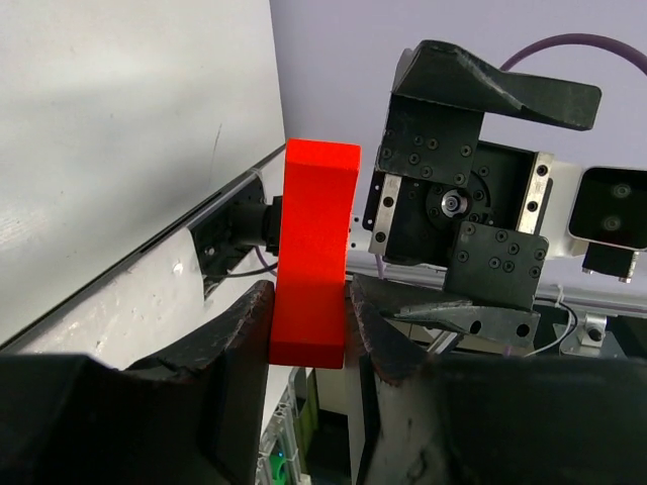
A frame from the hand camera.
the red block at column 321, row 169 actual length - 78mm
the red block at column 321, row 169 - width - 25mm
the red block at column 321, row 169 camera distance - 139mm
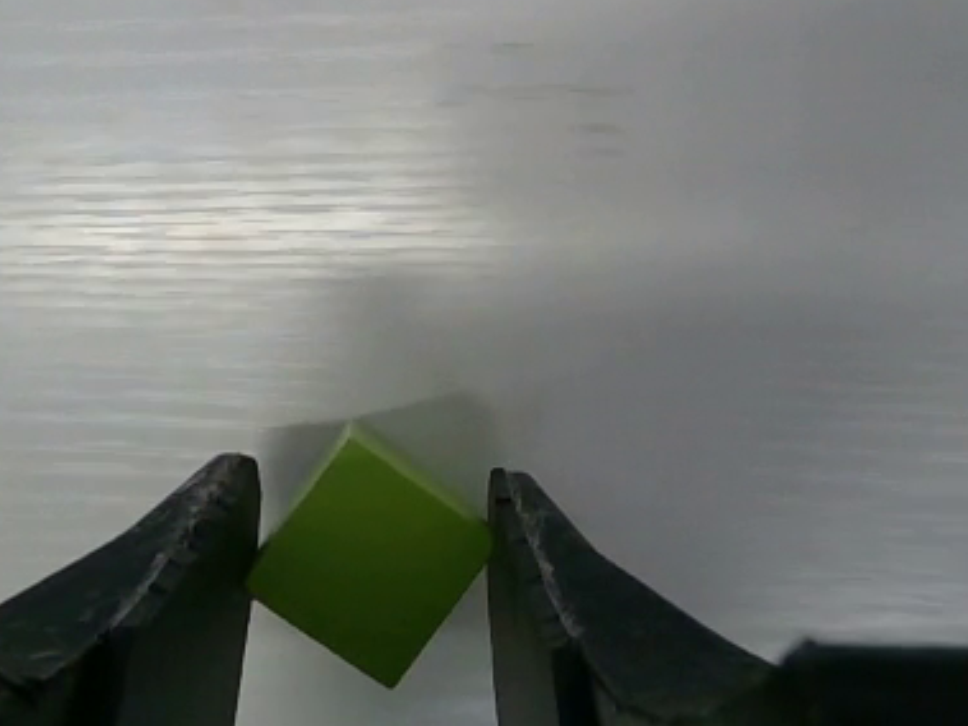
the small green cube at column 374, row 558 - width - 25mm
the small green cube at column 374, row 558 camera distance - 134mm
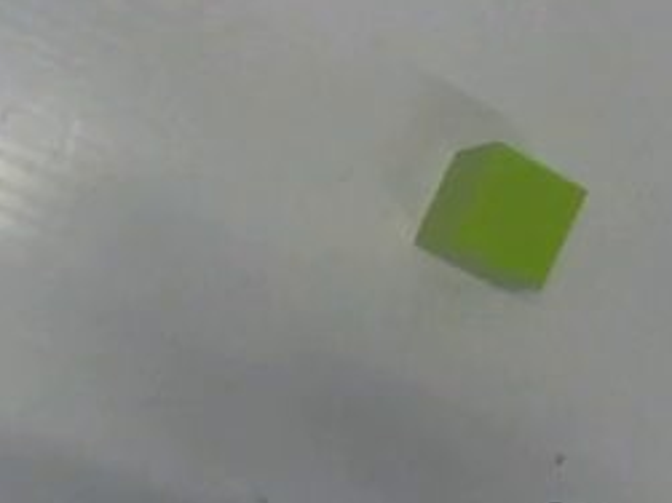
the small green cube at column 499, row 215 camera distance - 234mm
